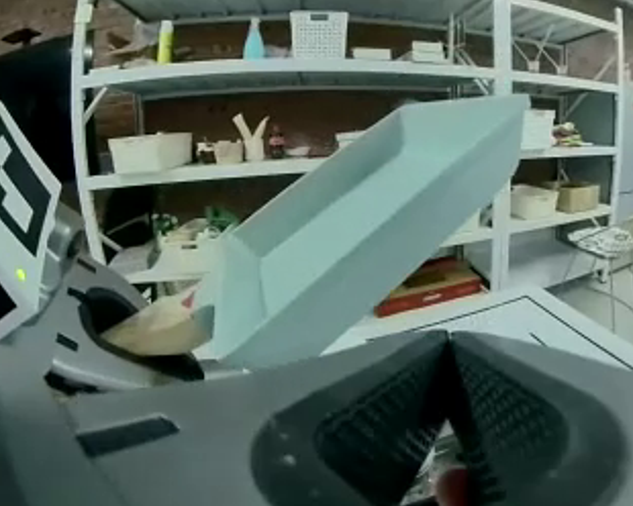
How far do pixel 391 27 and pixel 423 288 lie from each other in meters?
1.67

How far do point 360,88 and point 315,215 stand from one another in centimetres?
181.1

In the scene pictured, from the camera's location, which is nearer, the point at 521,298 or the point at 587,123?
the point at 521,298

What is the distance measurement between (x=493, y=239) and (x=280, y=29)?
1.79m

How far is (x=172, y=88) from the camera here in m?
1.63

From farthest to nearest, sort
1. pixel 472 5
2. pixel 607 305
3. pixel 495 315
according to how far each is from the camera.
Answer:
pixel 607 305, pixel 472 5, pixel 495 315

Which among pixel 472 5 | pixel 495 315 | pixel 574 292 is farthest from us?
pixel 574 292

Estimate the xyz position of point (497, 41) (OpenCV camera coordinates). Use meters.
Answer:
(0.807, -1.029, 1.079)

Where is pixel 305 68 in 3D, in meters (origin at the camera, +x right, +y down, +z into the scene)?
(-0.093, -0.749, 1.181)

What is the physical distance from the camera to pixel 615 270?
169.6 centimetres

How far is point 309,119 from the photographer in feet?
6.15

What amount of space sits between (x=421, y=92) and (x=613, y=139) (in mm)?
1418

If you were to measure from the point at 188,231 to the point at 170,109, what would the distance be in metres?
0.94

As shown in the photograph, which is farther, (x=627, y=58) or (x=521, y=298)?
(x=627, y=58)

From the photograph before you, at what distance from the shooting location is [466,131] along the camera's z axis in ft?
0.66

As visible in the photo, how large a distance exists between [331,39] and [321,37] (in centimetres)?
4.6

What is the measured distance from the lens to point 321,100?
1826 millimetres

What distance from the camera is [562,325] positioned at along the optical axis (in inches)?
17.23

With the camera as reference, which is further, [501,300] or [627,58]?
[627,58]

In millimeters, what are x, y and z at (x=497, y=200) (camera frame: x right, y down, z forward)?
(911, -247, 1377)

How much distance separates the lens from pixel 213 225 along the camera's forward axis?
1.55 meters

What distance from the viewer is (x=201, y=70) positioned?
1200mm

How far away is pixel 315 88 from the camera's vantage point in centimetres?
178.3
